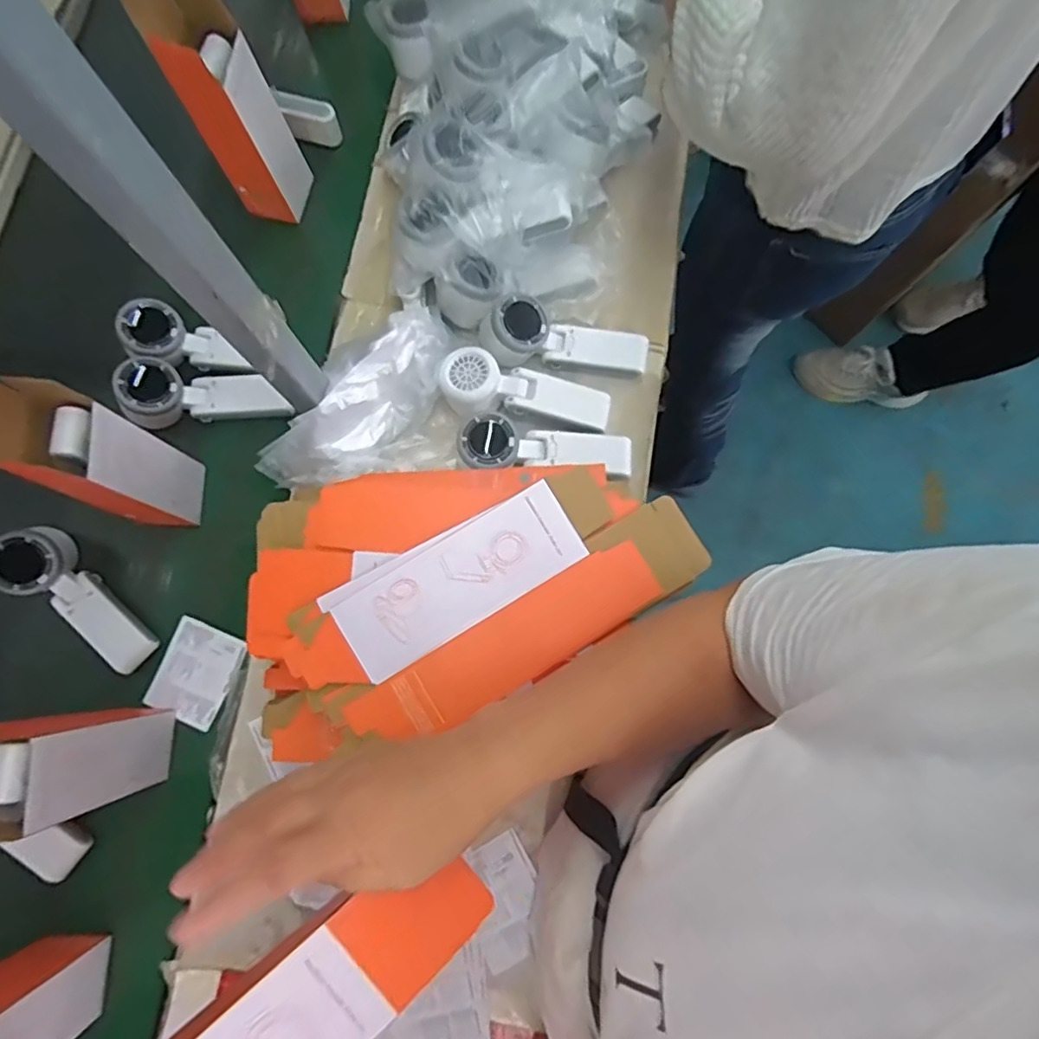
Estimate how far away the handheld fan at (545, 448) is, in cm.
59.5
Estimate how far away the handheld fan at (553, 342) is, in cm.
61.4
